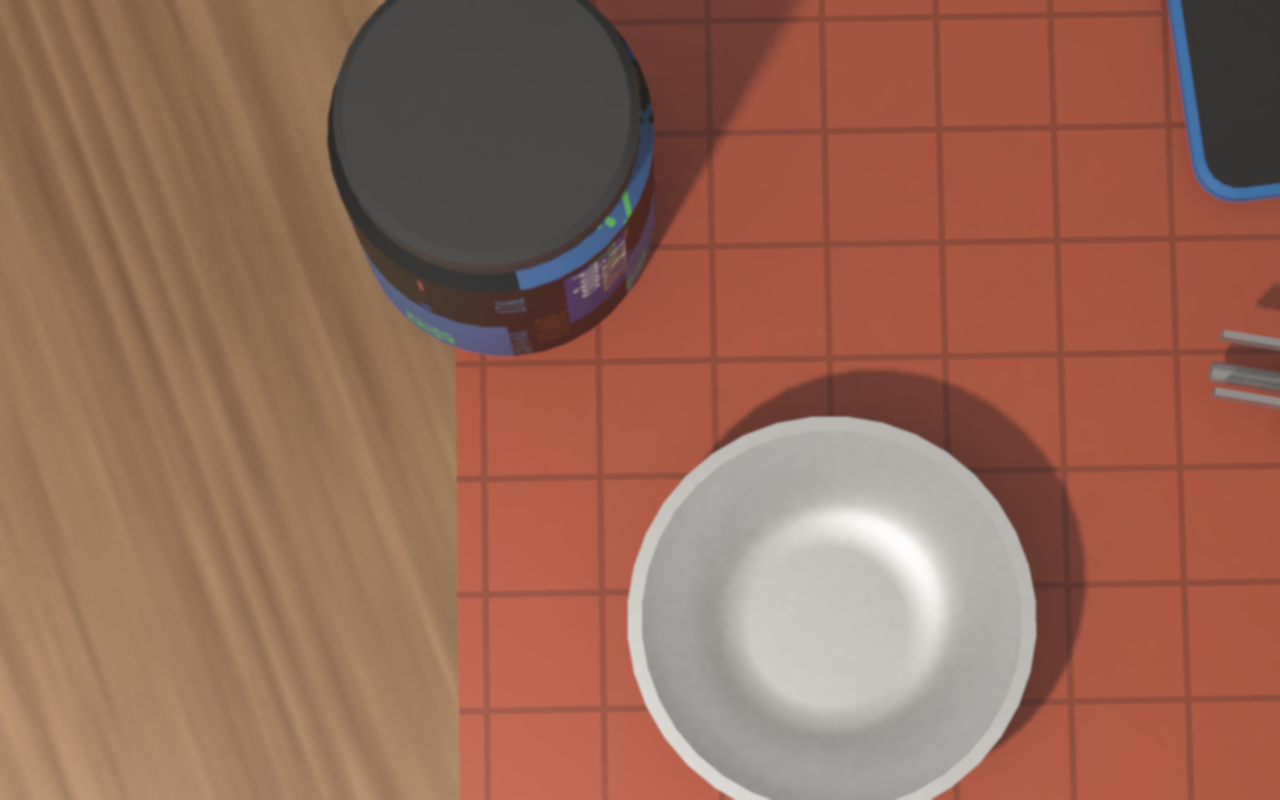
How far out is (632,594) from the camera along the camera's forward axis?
863 millimetres

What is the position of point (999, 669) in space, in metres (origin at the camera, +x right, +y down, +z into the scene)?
(0.077, 0.058, 0.867)

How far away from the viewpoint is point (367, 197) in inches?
30.89

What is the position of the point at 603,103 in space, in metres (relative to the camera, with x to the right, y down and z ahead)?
(-0.007, -0.058, 0.786)

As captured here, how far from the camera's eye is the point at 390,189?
2.573 feet

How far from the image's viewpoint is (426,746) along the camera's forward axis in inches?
34.81

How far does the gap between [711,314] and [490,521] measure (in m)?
0.07

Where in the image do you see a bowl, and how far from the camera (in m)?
(831,615), 0.883 m

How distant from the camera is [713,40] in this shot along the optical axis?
2.967 ft

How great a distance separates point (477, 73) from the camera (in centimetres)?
78.7

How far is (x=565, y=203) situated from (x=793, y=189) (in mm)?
126

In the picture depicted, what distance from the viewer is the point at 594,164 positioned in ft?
2.57

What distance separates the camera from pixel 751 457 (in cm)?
87.0

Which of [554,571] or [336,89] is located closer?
[336,89]

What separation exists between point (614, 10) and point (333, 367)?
0.10 meters

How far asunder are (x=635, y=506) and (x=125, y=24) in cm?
15.8

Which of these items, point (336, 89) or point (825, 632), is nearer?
point (336, 89)
